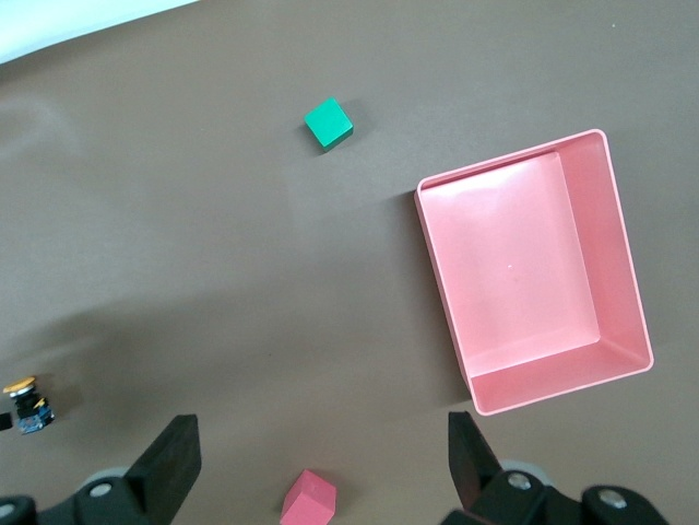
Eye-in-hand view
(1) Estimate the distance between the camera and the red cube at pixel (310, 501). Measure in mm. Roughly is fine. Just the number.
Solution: 617
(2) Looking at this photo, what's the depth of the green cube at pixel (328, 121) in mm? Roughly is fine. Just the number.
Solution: 567
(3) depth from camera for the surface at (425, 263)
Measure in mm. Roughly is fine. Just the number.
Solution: 636
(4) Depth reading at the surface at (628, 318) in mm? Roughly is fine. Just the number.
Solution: 573
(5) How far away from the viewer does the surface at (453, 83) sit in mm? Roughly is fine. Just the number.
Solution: 604
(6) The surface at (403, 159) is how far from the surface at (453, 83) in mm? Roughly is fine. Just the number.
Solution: 128
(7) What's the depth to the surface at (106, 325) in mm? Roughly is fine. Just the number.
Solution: 648
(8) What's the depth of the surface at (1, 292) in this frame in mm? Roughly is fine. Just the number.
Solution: 641
